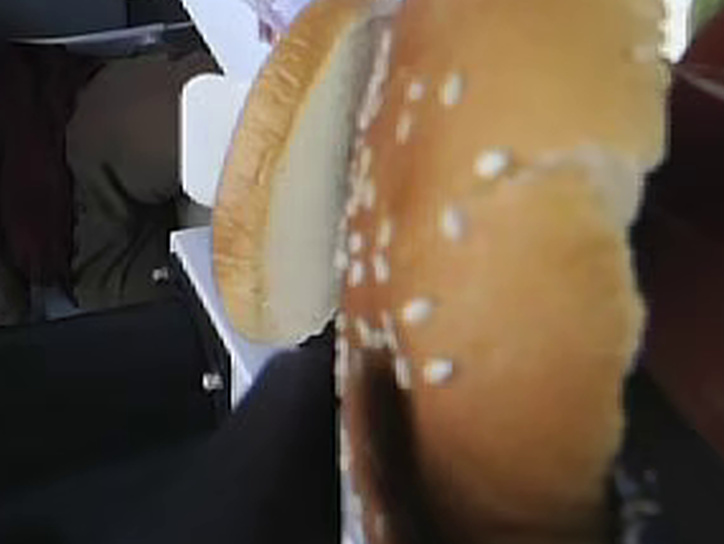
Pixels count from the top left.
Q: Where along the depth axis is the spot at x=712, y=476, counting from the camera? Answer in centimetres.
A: 9.3cm.
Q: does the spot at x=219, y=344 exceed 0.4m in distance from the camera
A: Yes.
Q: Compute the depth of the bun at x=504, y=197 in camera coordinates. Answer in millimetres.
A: 91mm.
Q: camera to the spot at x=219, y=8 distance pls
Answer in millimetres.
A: 514mm.
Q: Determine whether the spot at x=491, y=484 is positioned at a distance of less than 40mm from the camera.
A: No.
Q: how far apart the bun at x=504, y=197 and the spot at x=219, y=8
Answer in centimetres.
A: 44.1cm.
